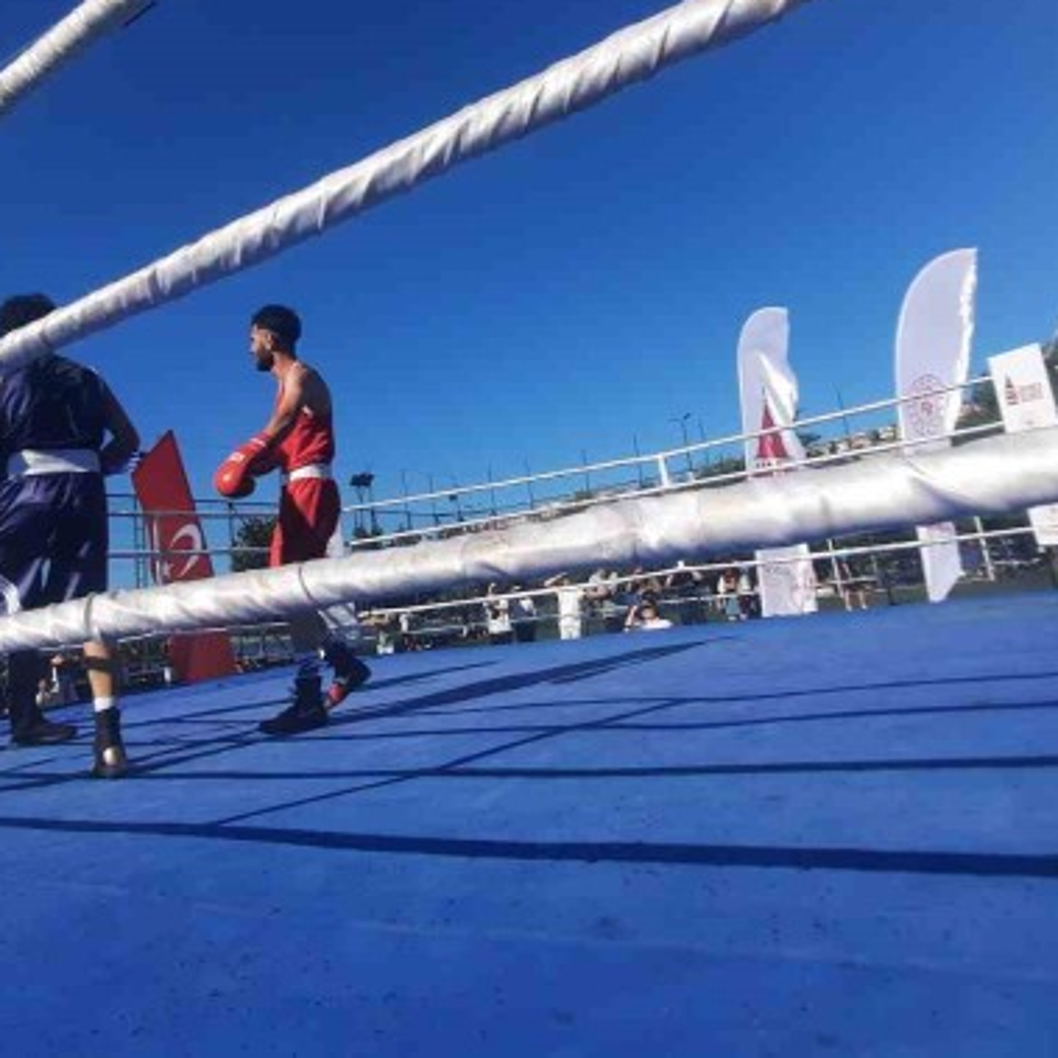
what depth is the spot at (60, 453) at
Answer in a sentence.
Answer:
It's roughly 3.59 meters from the lens.
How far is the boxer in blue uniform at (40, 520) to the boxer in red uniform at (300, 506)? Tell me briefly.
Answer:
1.00 meters or so.
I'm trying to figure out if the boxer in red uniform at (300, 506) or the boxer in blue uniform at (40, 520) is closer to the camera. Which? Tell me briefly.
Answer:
The boxer in blue uniform, it seems.
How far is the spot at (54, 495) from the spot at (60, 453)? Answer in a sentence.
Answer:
The distance is about 0.15 meters.
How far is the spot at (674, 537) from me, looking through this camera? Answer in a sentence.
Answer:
Its depth is about 1.67 meters.
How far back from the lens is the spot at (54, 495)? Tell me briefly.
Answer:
Estimated at 3.55 meters.
